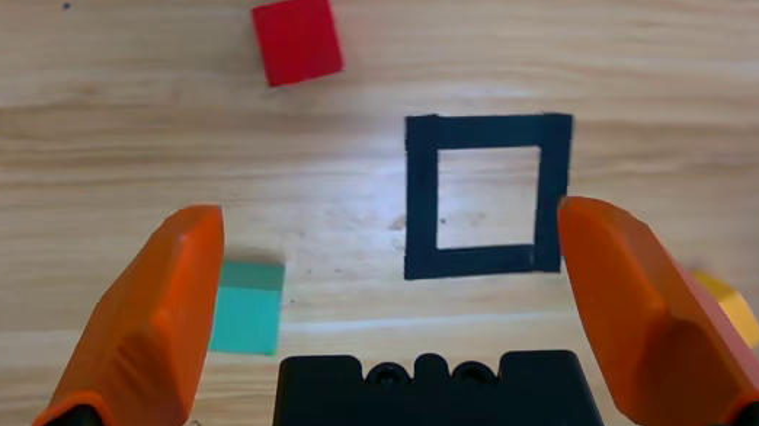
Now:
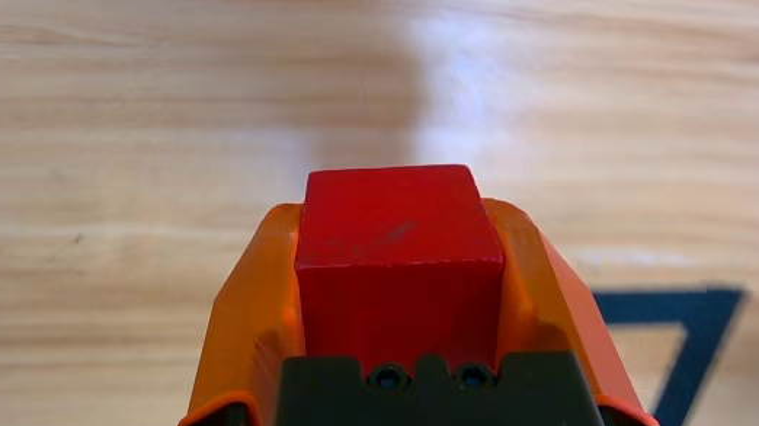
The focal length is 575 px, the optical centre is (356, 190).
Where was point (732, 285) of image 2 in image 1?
[560, 110]
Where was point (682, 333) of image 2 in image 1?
[538, 151]
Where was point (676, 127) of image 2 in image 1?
out of view
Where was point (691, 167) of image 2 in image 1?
[510, 25]
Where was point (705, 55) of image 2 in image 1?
out of view
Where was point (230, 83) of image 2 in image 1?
out of view
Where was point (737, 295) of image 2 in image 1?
[568, 120]
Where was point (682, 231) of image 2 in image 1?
[517, 70]
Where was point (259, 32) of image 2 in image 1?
out of view
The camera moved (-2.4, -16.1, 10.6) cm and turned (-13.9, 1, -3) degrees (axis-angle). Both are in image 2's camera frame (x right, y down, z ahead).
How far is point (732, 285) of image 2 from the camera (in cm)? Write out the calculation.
In image 1: (560, 110)
Lens distortion: small
Without the rotation = (560, 110) rotated by (13.9, -1, 3) degrees = (569, -28)
Disparity in y = -28 − 285 = -313 px
Pixels from centre = -28 − 190 = -218 px
Depth = (focal length × move down − pixels from centre × move ahead) ÷ disparity = (575 × (-16.1) − (-218) × 10.6) ÷ (-313) = (-9257.5 − (-2310.8)) ÷ (-313) = -6946.7 ÷ (-313) = 22.2 cm
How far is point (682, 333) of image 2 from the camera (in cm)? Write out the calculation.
In image 1: (538, 151)
Lens distortion: small
Without the rotation = (538, 151) rotated by (13.9, -1, 3) degrees = (541, 16)
Disparity in y = 16 − 333 = -317 px
Pixels from centre = 16 − 190 = -174 px
Depth = (focal length × move down − pixels from centre × move ahead) ÷ disparity = (575 × (-16.1) − (-174) × 10.6) ÷ (-317) = (-9257.5 − (-1844.4)) ÷ (-317) = -7413.1 ÷ (-317) = 23.4 cm
